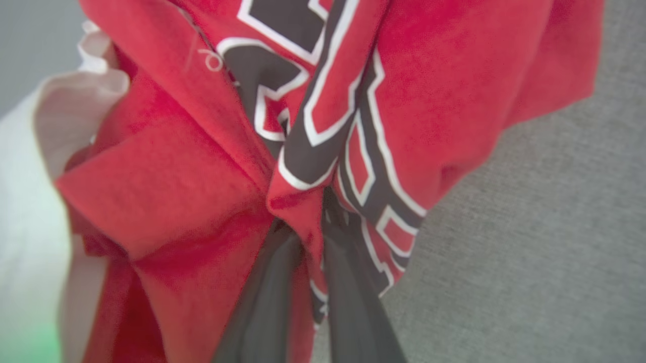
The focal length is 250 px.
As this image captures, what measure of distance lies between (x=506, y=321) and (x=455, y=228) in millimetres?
42

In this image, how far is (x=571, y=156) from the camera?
0.256ft

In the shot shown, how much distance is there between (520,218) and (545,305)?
0.114ft

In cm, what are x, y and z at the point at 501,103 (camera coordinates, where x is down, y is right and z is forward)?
(-1.9, 4.9, 6.7)

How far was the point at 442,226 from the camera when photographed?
91 millimetres

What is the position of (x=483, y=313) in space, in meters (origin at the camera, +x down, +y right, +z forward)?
(0.054, 0.061, 0.091)

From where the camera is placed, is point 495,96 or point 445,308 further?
point 445,308

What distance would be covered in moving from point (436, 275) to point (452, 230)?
0.019 meters

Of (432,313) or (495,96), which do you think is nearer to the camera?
(495,96)

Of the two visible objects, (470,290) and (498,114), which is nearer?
(498,114)

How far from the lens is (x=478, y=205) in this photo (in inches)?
3.41

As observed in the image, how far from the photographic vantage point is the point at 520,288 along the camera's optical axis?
0.285ft

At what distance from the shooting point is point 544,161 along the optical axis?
0.263 feet

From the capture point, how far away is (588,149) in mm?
76

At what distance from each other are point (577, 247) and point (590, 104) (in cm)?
4.8

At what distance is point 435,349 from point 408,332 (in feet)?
0.041

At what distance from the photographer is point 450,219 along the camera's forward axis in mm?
90

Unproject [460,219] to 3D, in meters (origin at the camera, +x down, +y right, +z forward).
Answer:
(0.017, 0.050, 0.089)

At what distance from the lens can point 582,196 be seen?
0.258 feet

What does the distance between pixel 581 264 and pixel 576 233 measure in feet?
0.038

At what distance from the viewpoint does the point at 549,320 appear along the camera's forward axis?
86 mm
